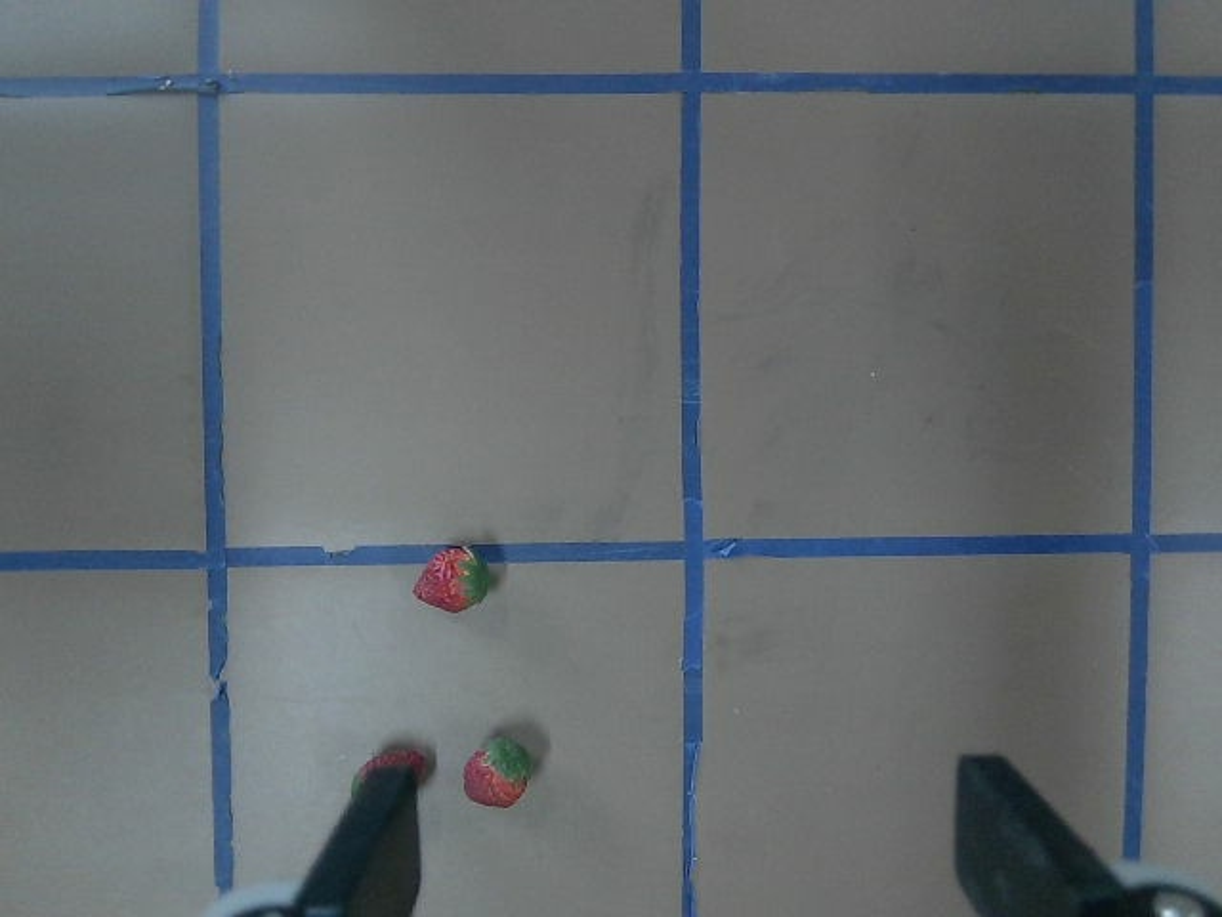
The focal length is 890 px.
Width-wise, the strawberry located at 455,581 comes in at 30 mm.
